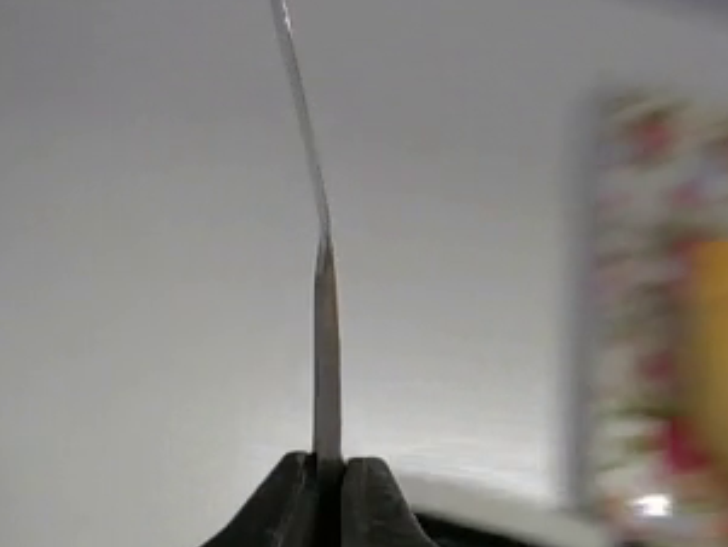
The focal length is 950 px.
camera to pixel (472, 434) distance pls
approximately 39.3cm
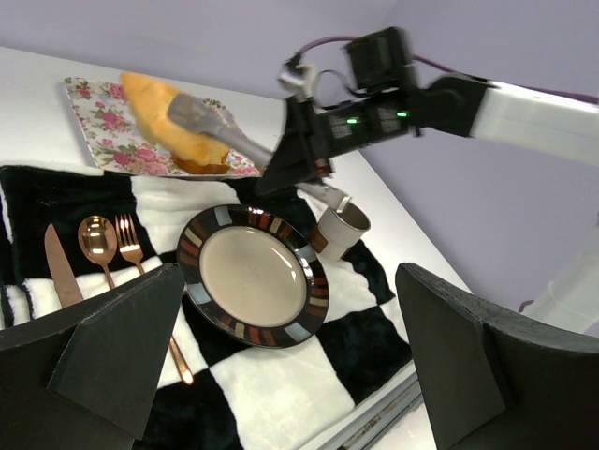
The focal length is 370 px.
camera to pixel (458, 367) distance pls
approximately 9.4cm
